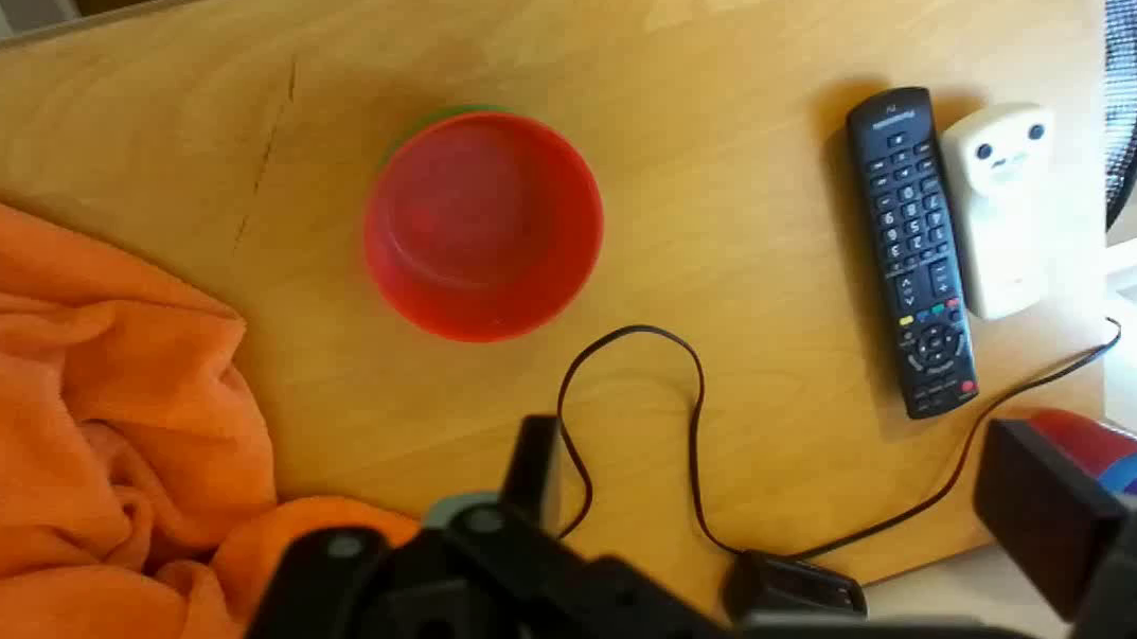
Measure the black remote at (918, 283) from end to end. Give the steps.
Physical span ≈ 21.7 cm
Endpoints: (884, 92), (942, 413)
Span in pixels = √((942 − 884)² + (413 − 92)²) = 326 px
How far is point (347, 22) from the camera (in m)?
0.398
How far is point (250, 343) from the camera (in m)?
0.445
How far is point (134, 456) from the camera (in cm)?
41.4
